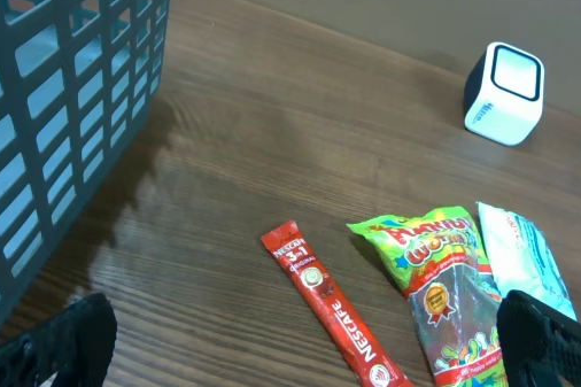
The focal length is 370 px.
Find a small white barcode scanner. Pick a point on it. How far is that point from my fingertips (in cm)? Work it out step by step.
Where the fingertips would meet: pixel (304, 312), depth ≈ 9.5 cm
Small white barcode scanner: pixel (505, 83), depth ≈ 49.6 cm
Ahead = object depth − fingertip depth = 49.6 − 9.5 = 40.1 cm
Right of the fingertips ≈ 26.5 cm
Down from the fingertips ≈ -16.5 cm
Total distance = √(ahead² + right² + down²) = √(40.1² + 26.5² + (-16.5)²) = 50.8 cm
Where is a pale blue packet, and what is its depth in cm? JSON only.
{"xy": [526, 272], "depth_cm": 32.6}
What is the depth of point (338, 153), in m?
0.418
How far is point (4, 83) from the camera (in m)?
0.140
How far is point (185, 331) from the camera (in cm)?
25.6
